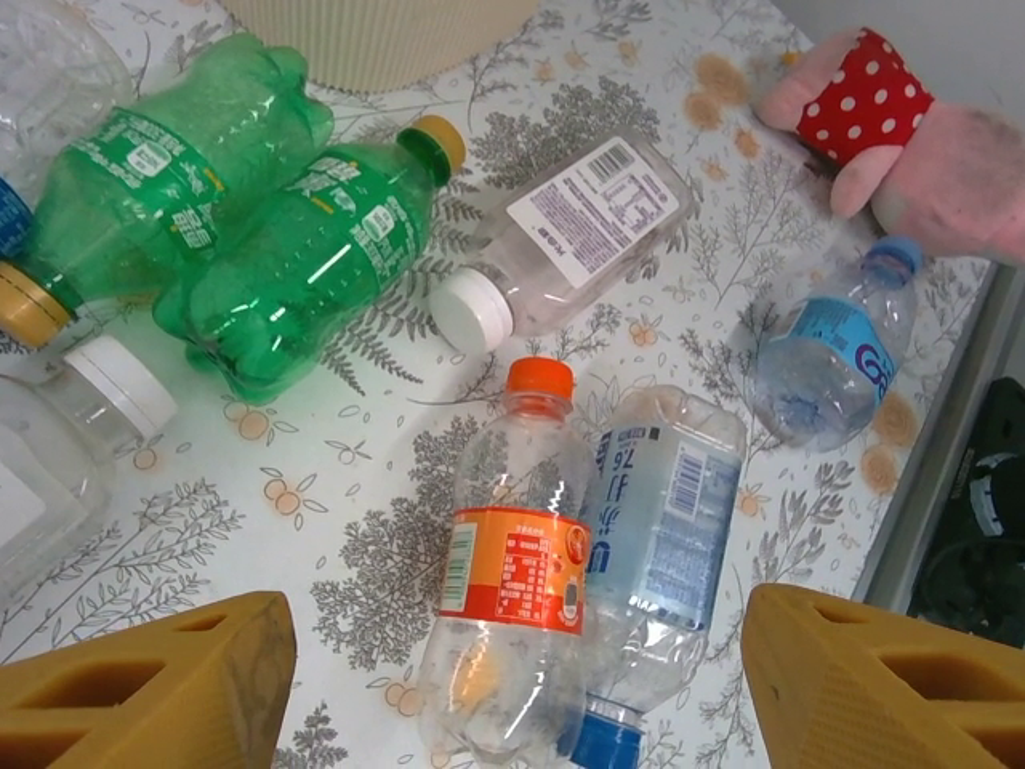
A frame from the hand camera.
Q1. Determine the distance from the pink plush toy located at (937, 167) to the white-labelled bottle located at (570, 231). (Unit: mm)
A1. 275 mm

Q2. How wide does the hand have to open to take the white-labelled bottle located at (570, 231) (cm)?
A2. 6.5 cm

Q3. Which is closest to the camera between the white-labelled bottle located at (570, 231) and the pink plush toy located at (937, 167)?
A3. the white-labelled bottle

